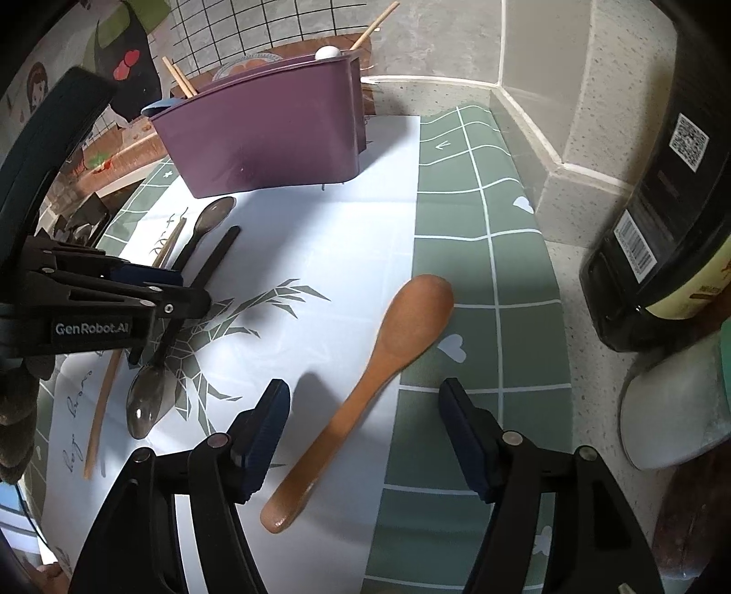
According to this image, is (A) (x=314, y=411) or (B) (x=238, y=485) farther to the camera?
(A) (x=314, y=411)

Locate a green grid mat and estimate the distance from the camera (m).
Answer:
(480,228), 0.161 m

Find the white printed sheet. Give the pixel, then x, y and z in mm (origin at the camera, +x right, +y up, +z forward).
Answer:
(320,238), at (-29, 48, 181)

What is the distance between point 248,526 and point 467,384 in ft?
0.402

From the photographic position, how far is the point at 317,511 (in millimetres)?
96

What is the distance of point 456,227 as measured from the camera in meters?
0.168

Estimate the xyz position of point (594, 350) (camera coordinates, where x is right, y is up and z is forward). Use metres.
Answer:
(0.133, -0.023, 0.121)

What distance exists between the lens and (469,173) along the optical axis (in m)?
0.186

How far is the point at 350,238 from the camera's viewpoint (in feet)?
0.580

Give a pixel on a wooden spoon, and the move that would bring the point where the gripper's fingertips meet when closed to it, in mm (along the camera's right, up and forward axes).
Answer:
(365,389), offset (-1, 2, -9)

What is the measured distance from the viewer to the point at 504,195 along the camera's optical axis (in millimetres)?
162

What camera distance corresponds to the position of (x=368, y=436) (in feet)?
0.375

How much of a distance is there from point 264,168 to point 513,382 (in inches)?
9.19

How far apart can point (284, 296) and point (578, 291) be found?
0.184 m

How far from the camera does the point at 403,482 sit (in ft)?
0.329

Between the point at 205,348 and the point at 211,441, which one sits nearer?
the point at 211,441

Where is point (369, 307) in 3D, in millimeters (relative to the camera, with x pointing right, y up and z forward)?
(3, 2, 150)

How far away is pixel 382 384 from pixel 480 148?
0.202 meters

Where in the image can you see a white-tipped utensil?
(328, 53)

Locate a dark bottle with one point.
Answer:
[662, 219]

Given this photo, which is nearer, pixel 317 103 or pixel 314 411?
pixel 314 411

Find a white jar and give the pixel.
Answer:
(676, 411)

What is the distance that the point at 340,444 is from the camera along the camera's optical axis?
0.108 m
